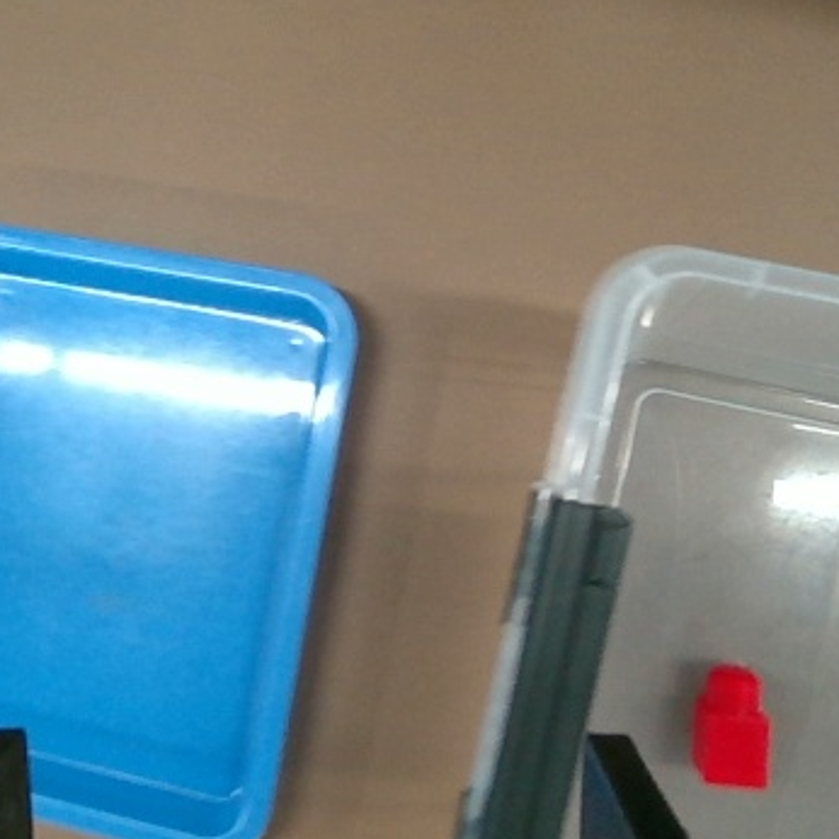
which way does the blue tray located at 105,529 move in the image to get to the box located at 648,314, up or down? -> up
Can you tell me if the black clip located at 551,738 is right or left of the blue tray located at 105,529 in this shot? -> right
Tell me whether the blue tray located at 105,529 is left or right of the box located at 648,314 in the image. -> left
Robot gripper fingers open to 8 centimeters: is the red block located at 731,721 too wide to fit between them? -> no
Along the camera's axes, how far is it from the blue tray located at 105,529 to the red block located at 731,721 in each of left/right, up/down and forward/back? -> right: 33.5 centimeters, then down: 8.6 centimeters, then back: 9.3 centimeters
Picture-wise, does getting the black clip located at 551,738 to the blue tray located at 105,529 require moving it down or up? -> up
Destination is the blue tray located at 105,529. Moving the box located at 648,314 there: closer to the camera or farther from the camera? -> farther
